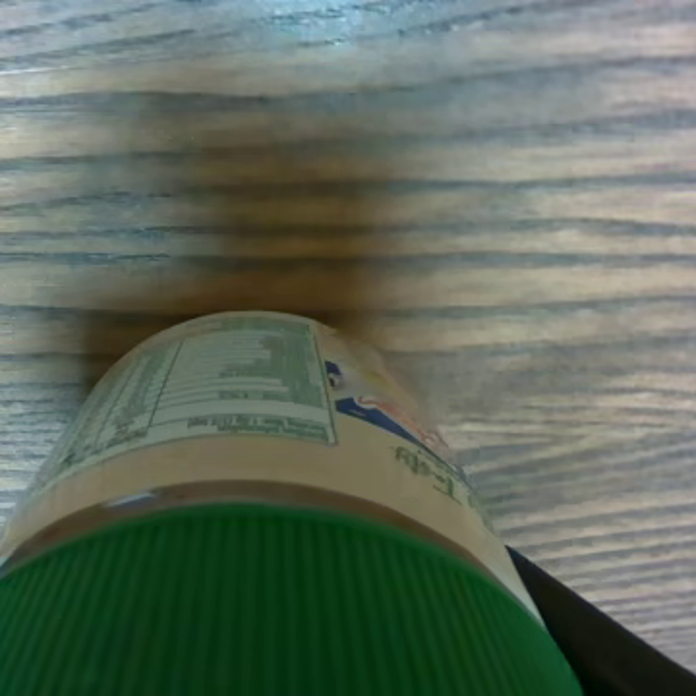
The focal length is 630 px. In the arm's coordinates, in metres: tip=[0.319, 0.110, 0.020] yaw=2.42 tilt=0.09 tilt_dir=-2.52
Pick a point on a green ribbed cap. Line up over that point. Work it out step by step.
Green ribbed cap: pixel (244, 600)
Going straight down, the gripper lands at: (254, 478)
Gap right in the image ≈ -0.001 m
Gap up in the image ≈ 0.026 m, after correcting for the viewing angle (in raw pixels, the point is below the landing spot)
Image right, in the arm's axes = (cos(yaw), sin(yaw)) = (cos(2.42), sin(2.42)) = (-0.751, 0.661)
Image up, in the arm's axes = (-sin(yaw), cos(yaw)) = (-0.661, -0.751)
Move = gap right × image right + gap up × image up = -0.001 × (-0.751, 0.661) + 0.026 × (-0.661, -0.751) = (-0.016, -0.020) m
Goal = tip + move = (0.319, 0.110) + (-0.016, -0.020) = (0.303, 0.090) m
Length of the move = √((-0.016)² + (-0.020)²) = 0.026 m
Lined up before the move (within 0.02 m)? 0.026 ≥ 0.02, so no
